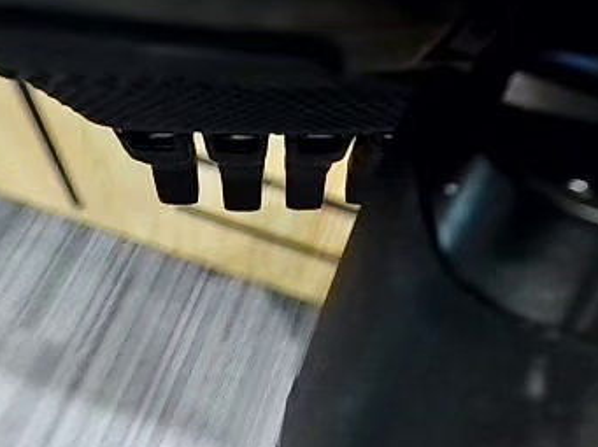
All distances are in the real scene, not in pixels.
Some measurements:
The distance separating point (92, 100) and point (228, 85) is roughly 23 mm.
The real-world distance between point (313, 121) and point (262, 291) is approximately 625 mm.
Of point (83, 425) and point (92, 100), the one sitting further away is point (83, 425).
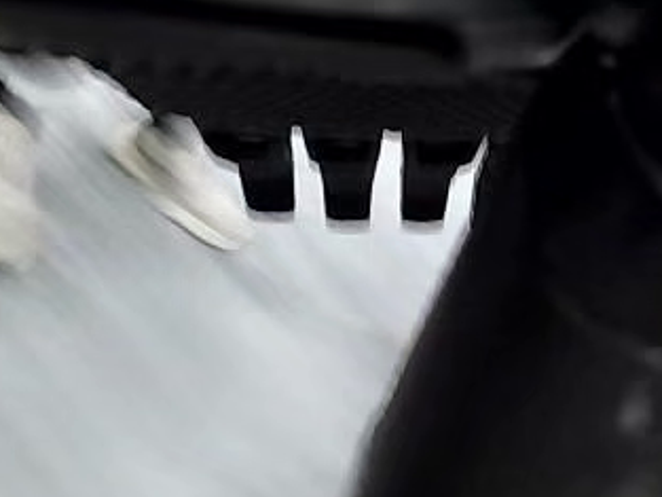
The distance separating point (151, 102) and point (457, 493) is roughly 51 mm.
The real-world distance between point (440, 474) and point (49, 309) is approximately 829 mm.
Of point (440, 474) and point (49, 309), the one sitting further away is point (49, 309).
